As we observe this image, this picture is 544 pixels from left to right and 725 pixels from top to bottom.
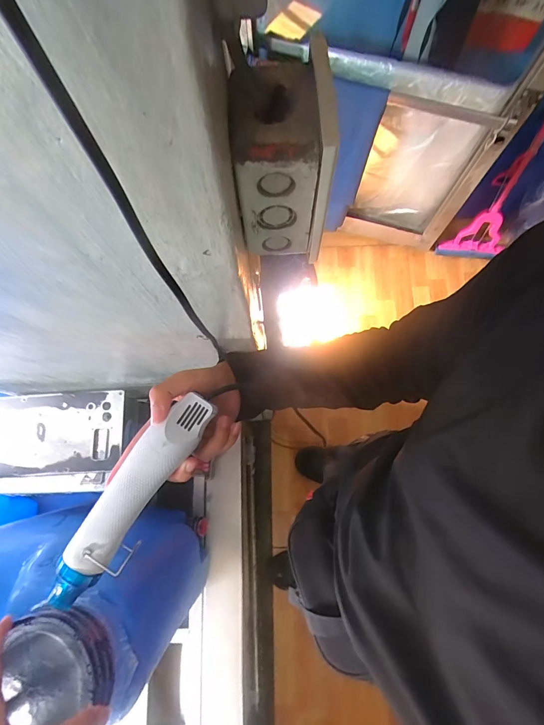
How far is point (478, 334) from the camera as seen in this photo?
265mm

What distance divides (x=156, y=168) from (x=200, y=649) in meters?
0.882

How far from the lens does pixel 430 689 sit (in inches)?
9.36

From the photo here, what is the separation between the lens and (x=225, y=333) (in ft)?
1.142

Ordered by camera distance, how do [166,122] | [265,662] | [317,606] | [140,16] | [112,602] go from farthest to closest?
[265,662] → [317,606] → [112,602] → [166,122] → [140,16]

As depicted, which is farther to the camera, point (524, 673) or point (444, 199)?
point (444, 199)

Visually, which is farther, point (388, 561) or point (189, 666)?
point (189, 666)

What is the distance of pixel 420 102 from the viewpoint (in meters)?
1.012

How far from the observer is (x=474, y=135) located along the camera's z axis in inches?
43.05

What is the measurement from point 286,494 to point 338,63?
1.425 metres

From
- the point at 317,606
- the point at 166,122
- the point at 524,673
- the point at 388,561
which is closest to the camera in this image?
the point at 166,122

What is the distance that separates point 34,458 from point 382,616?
0.524 meters

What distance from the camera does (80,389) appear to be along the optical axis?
0.579 meters

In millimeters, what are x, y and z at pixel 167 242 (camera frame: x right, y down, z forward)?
(-56, -64, 193)

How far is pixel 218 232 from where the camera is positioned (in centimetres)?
18.8

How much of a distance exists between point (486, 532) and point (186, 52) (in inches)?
10.16

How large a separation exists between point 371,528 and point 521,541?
204 mm

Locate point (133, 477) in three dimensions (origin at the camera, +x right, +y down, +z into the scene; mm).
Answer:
(-123, 103, 321)

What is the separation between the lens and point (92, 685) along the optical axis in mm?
314

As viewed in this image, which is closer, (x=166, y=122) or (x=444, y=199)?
(x=166, y=122)

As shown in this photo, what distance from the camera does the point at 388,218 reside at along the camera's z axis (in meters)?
1.591

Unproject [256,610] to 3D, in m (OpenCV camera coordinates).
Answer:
(-0.060, 0.939, 1.370)

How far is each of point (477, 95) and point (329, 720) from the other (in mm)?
2049
